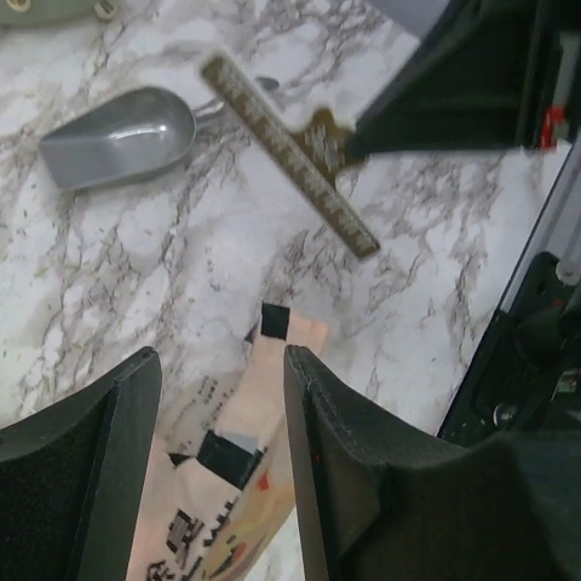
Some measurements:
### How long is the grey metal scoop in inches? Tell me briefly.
It comes to about 5.4 inches.

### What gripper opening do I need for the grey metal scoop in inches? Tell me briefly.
Around 3.1 inches across.

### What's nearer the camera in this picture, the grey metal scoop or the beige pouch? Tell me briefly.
the beige pouch

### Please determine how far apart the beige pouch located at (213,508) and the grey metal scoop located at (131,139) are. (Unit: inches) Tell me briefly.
Around 13.9 inches.

